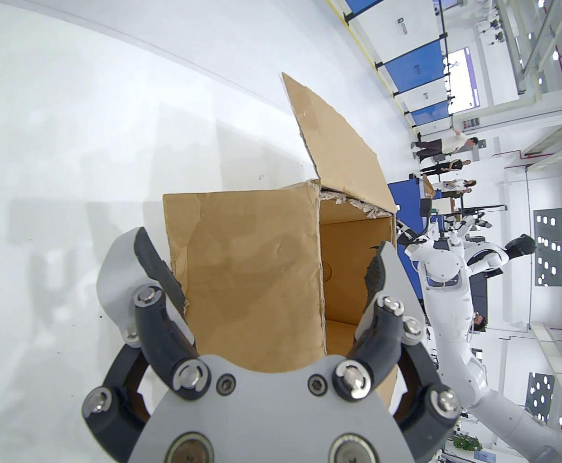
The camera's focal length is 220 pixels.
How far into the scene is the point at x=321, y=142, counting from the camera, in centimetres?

19.9 cm.

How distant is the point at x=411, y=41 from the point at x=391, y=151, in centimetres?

170.4 cm.

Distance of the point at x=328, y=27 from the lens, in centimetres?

238.7 cm.

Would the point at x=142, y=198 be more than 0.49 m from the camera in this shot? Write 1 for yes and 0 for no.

0

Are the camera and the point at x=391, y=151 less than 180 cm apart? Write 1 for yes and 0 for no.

0

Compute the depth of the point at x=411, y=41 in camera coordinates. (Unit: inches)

128.8 in.

